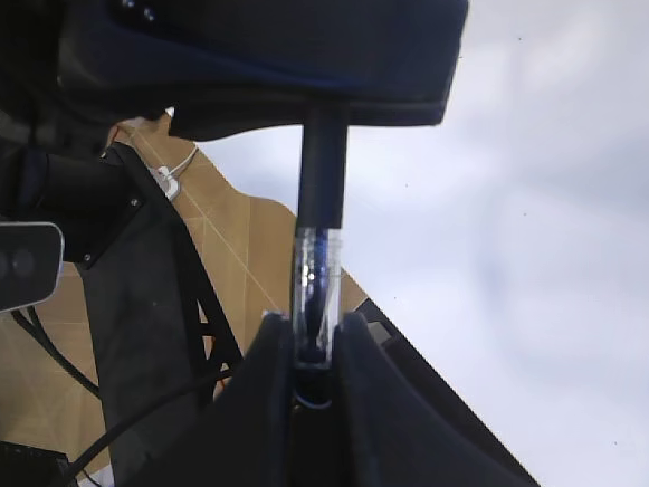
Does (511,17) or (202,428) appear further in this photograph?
(511,17)

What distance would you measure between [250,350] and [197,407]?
459 millimetres

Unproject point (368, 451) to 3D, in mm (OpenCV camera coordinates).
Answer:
(5, 26, 71)

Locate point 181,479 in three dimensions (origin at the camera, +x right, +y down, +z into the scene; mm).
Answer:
(-16, 27, 65)

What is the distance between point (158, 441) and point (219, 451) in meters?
0.51

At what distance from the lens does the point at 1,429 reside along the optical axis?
2.00 m

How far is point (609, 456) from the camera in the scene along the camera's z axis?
0.33 meters

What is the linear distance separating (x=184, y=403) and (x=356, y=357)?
0.47 meters

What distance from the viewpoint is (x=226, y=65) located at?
94 millimetres

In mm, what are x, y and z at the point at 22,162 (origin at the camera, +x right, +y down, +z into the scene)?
(-232, -62, 418)

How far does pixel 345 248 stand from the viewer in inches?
16.93

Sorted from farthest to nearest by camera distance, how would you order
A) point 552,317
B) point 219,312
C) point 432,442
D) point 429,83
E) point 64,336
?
point 64,336 > point 219,312 > point 552,317 > point 429,83 > point 432,442

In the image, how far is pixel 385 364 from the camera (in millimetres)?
94

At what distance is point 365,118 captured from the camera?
104mm

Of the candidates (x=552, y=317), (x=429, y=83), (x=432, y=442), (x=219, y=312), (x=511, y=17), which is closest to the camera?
(x=432, y=442)

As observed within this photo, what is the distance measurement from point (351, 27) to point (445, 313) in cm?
31.7

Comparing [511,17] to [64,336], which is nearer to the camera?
[511,17]

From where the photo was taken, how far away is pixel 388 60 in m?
0.10

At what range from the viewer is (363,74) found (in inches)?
3.73

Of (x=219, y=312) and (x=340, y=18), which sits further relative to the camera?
(x=219, y=312)

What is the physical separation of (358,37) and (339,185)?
0.03 meters

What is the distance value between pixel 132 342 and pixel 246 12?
0.49 meters

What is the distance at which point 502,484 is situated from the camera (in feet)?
0.21
